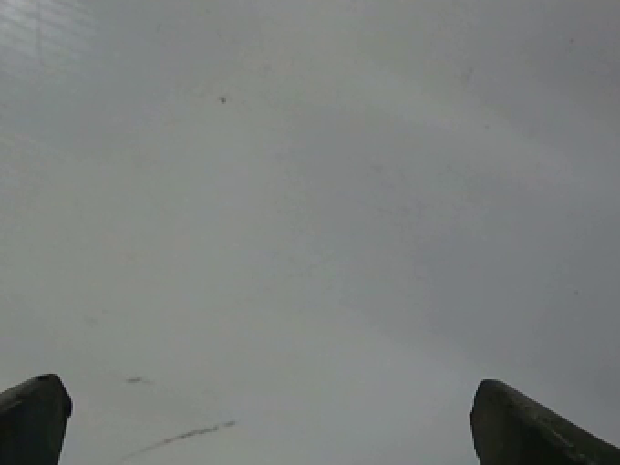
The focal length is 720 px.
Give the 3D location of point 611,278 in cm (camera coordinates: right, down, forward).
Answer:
(13.9, 2.1, 33.3)

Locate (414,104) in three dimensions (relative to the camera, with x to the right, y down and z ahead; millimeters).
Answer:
(41, -50, 293)

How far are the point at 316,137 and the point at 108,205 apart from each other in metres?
0.095

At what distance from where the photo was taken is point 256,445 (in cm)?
38.6

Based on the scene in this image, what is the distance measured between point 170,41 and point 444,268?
0.154 meters

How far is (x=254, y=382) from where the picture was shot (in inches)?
14.30

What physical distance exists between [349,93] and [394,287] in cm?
9.4

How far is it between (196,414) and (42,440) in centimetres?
24.9

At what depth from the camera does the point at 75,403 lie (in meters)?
0.370

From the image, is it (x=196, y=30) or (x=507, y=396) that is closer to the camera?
(x=507, y=396)

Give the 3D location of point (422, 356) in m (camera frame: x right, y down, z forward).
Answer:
(0.056, 0.062, 0.355)

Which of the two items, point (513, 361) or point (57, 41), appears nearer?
point (57, 41)

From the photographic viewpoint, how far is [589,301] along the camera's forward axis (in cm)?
33.9

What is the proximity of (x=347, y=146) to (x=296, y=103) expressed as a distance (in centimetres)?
2.8

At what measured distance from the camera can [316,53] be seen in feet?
0.928

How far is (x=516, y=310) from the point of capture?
34.1cm

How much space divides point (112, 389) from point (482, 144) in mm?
220

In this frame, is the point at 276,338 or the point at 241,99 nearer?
the point at 241,99

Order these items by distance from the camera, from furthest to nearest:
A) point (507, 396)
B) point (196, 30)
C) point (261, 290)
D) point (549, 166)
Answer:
point (261, 290) > point (549, 166) > point (196, 30) > point (507, 396)

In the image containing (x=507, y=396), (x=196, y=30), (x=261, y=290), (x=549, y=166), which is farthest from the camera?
(x=261, y=290)

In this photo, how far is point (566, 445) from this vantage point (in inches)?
3.98

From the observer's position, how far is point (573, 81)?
0.288 m

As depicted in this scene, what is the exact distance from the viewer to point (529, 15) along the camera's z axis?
0.276 metres
